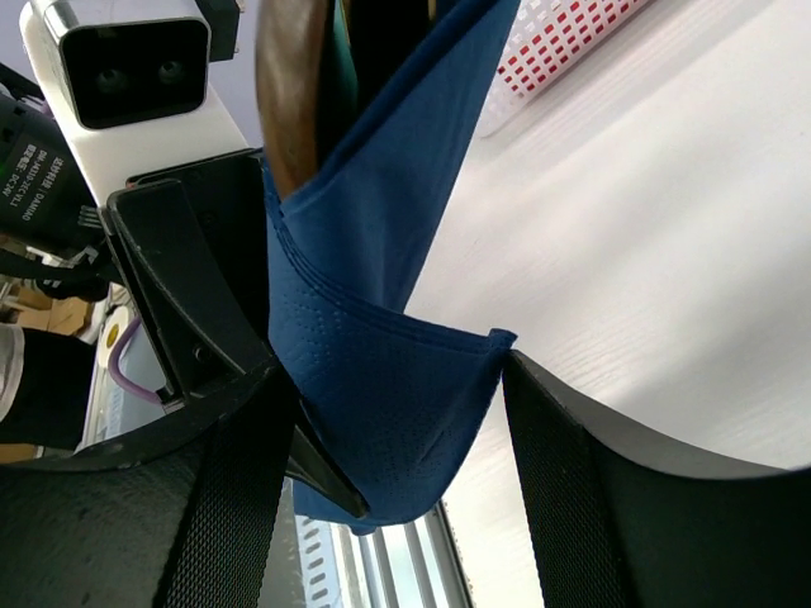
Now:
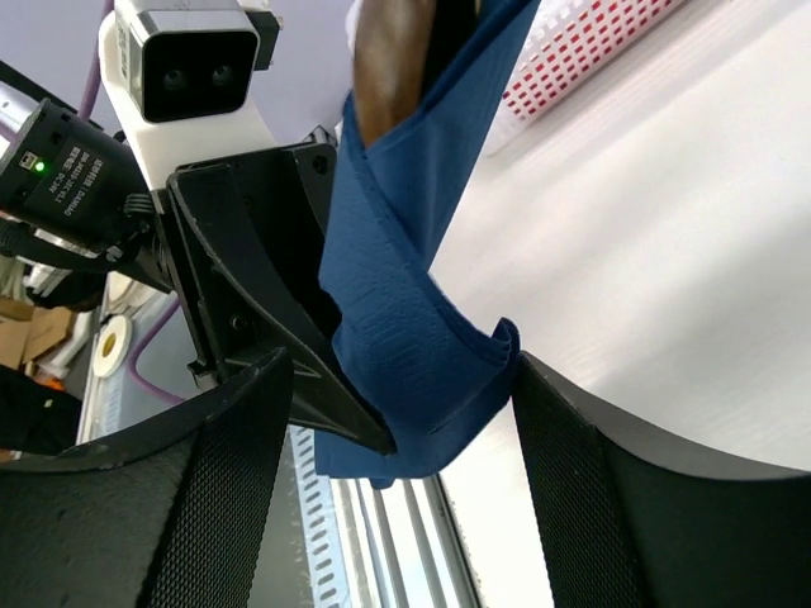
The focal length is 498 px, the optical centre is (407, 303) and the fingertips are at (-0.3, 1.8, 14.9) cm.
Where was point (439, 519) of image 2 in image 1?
[440, 551]
